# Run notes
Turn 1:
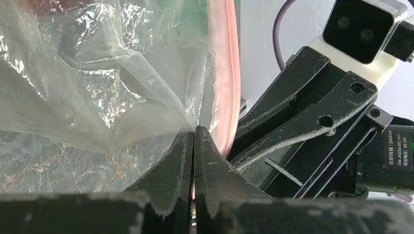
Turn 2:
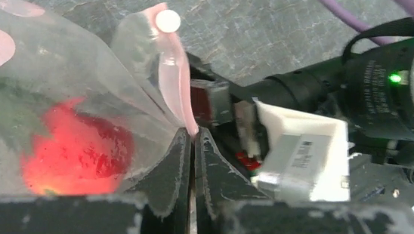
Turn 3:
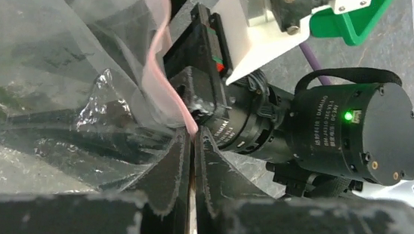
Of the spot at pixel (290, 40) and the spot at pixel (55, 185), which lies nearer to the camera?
spot at pixel (290, 40)
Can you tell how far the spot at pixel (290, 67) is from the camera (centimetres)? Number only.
41.1
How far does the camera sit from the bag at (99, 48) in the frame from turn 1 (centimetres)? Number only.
24.1
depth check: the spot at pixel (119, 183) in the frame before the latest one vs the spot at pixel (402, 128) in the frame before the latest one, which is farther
spot at pixel (119, 183) in the frame before the latest one
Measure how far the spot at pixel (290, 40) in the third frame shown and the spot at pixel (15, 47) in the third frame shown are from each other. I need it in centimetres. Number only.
19.0
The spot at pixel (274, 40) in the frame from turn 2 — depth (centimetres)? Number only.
36.4
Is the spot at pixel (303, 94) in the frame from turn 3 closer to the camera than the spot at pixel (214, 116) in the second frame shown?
no
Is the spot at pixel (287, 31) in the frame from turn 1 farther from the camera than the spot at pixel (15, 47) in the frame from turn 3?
yes
